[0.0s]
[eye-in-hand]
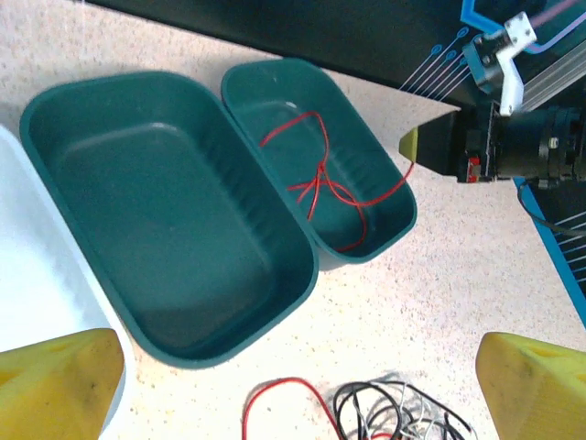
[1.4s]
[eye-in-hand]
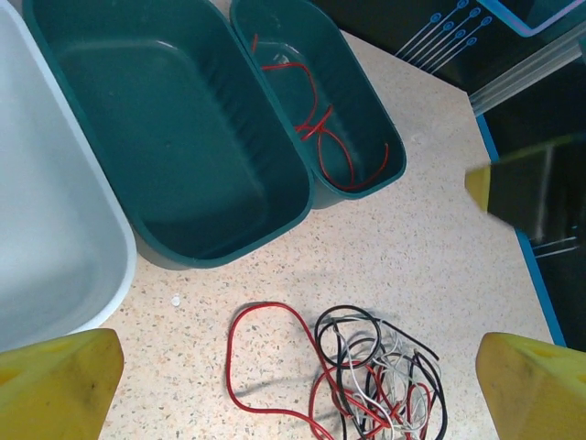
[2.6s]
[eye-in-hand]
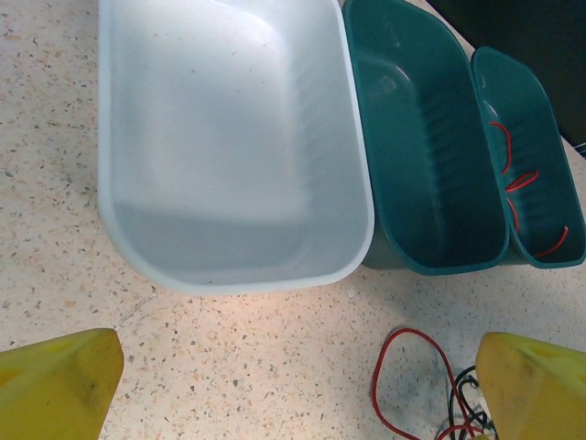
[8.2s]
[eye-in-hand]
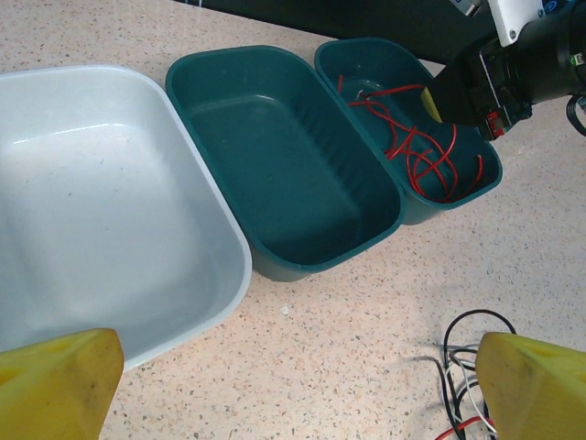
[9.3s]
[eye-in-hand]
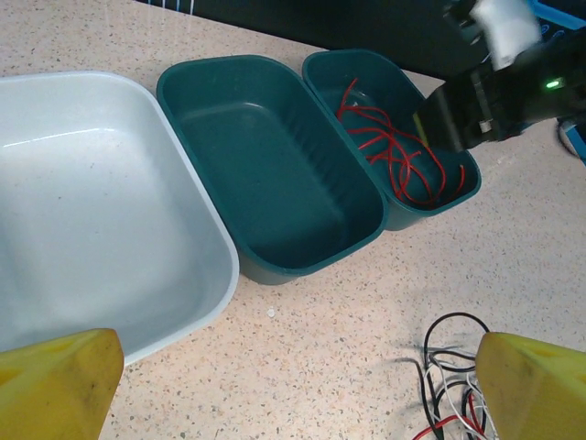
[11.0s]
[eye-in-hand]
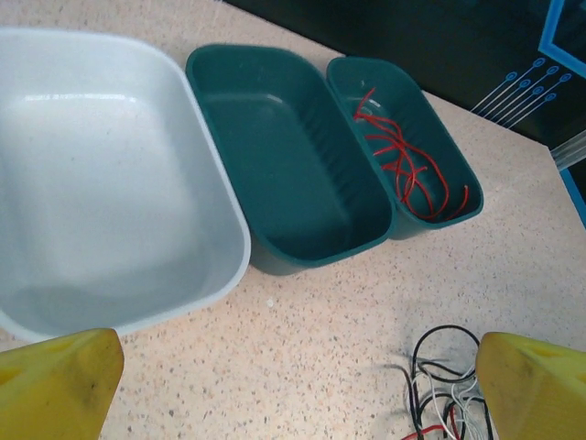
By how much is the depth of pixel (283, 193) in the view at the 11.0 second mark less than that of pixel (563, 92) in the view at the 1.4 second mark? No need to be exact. 0.30m
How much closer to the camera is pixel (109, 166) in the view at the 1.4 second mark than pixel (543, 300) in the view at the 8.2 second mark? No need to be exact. 0.19m
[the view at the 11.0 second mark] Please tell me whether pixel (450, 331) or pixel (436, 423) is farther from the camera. pixel (450, 331)
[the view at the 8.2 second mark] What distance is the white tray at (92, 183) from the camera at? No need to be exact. about 0.32m
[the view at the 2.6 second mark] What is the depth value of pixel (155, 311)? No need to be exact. about 0.22m
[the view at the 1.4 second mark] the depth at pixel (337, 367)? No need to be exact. about 0.34m
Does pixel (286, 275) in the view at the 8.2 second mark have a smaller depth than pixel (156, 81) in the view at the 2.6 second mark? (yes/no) no
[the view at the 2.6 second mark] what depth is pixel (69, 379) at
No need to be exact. about 0.07m
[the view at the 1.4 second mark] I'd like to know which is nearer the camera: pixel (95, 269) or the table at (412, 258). pixel (95, 269)
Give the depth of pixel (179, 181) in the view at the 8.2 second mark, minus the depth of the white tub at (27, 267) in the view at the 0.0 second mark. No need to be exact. 0.06m
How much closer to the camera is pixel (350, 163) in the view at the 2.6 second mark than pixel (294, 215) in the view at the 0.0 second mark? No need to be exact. 0.07m
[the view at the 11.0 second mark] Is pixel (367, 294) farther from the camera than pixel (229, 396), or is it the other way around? pixel (367, 294)
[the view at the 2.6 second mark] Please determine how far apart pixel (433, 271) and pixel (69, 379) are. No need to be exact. about 0.23m
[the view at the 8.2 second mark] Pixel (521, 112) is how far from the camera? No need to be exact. about 0.27m
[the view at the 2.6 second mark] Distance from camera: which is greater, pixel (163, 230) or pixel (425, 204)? pixel (425, 204)
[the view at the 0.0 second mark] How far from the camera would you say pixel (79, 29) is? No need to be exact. about 0.38m
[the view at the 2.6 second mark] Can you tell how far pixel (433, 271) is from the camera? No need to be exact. about 0.25m
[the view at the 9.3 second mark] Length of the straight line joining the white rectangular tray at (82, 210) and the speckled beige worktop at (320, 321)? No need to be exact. about 0.24m
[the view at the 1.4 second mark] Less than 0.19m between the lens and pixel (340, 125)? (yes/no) no
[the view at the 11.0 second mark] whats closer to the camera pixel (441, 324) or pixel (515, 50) pixel (441, 324)
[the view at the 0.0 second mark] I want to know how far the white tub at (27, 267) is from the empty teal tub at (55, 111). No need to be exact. about 0.12m
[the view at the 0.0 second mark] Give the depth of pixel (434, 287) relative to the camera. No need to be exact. about 0.46m
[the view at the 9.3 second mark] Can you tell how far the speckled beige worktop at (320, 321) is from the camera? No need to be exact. about 0.34m
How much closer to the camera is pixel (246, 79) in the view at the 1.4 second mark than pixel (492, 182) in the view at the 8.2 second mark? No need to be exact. 0.06m
